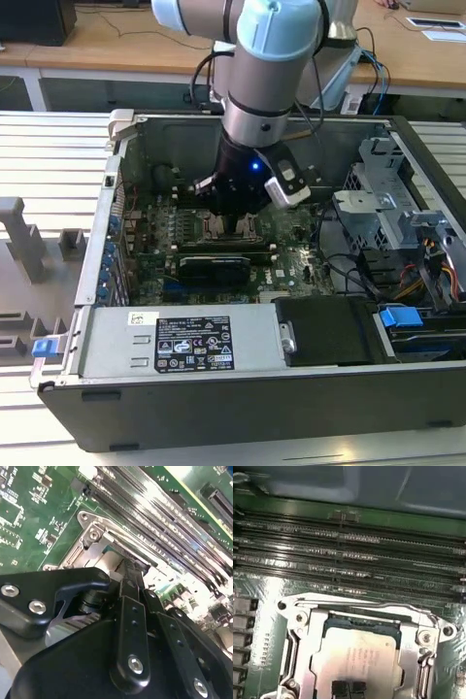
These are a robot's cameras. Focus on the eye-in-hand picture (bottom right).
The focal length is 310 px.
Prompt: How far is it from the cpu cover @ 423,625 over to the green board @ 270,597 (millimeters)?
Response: About 88 mm

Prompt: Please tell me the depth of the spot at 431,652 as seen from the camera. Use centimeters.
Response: About 16.7 cm

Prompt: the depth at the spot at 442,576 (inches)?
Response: About 6.7 in

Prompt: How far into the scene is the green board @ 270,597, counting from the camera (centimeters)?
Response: About 17.5 cm

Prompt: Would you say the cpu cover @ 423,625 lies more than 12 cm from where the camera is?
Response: Yep

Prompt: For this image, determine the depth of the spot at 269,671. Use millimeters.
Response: About 173 mm

